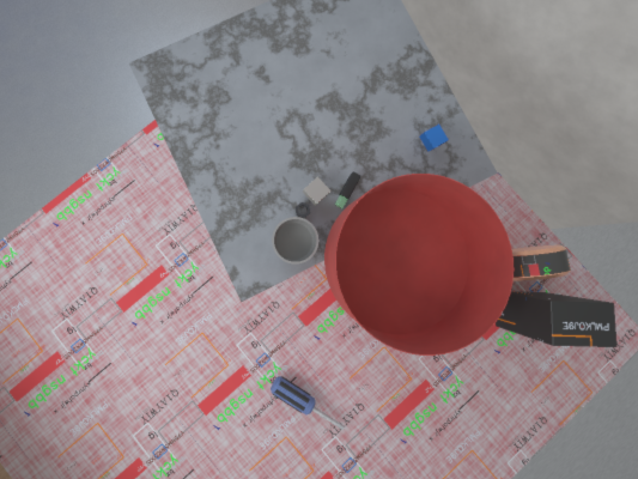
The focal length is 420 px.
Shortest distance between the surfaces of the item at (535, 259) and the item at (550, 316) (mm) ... 18
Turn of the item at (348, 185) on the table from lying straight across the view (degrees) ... 61
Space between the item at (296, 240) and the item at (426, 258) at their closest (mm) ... 14
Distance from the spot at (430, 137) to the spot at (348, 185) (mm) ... 131
